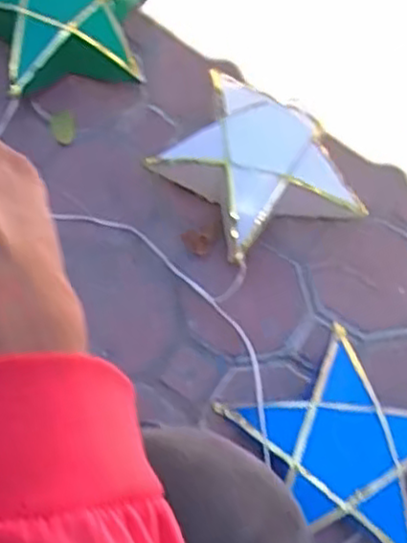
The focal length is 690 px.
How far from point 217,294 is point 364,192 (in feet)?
0.825

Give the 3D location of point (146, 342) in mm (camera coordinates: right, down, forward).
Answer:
(-66, 83, 811)

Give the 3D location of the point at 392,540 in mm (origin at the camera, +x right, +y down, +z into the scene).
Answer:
(188, 269, 703)

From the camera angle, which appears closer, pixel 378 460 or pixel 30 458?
pixel 30 458

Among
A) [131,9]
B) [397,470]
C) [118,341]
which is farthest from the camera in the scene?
[131,9]

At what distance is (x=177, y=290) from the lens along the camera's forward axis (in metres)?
0.830

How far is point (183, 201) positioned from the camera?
0.865 m

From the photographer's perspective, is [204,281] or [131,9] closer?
[204,281]

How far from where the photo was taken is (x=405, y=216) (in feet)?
3.133

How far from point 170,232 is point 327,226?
0.191 meters

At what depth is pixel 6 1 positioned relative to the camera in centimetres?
86.9

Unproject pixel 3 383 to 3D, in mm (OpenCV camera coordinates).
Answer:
(-50, 28, 169)

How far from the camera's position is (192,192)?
857 mm

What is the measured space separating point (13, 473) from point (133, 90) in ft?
2.629

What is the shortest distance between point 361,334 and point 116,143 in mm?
389

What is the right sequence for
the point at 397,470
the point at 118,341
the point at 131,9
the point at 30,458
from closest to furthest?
1. the point at 30,458
2. the point at 397,470
3. the point at 118,341
4. the point at 131,9

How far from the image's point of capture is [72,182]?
87.2cm

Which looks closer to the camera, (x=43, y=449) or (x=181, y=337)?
(x=43, y=449)

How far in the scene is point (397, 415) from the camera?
72.3 cm

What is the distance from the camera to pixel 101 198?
0.869 meters

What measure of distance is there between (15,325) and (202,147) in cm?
67.5

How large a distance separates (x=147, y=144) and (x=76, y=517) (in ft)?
2.532

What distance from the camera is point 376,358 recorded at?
0.849 m
